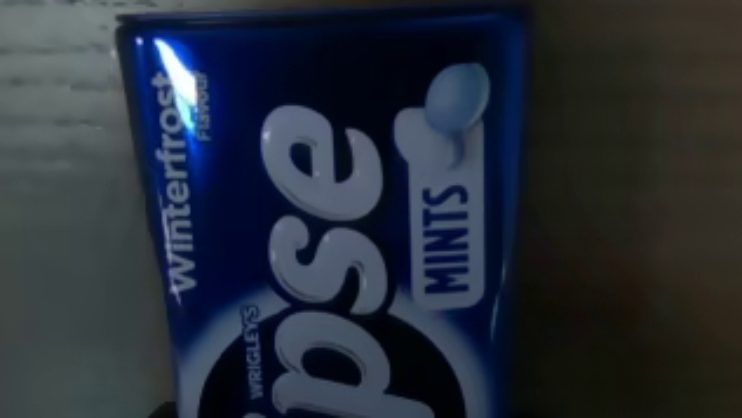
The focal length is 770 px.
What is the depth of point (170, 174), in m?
0.070
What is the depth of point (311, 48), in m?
0.069
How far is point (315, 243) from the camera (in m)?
0.070
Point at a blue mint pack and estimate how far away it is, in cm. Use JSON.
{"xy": [327, 120], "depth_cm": 6.9}
